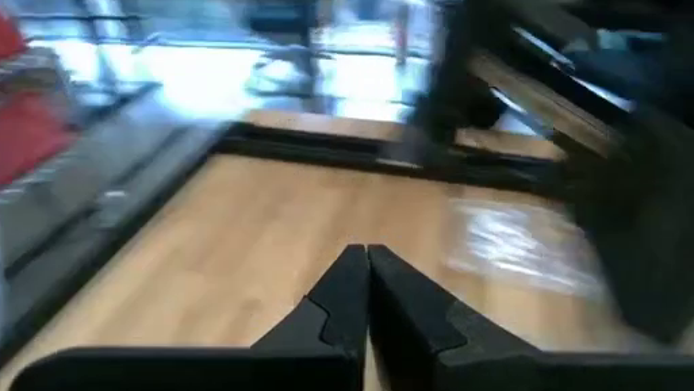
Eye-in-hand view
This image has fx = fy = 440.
Which has the larger distance to the camera, the spot at pixel (445,283) or the spot at pixel (253,221)? -> The spot at pixel (253,221)
Could you check which is nearer to the camera, the spot at pixel (260,66) or the spot at pixel (641,75)? -> The spot at pixel (641,75)
Could you work out the distance between the spot at pixel (318,225) and the spot at pixel (641,75)? No need to be exact. -> Around 462 mm
distance camera the spot at pixel (318,225)
No need to be exact. -> Around 587 mm
What distance separates the spot at pixel (326,138) from the camera? No need to be exact. -> Around 764 mm
I'd like the distance from the camera to the spot at pixel (3,140). No need to be exact. -> Around 1311 mm
How much distance lies between the spot at pixel (260,66) and the spot at pixel (3,140), point to point? No need to be exact. -> Around 2214 mm
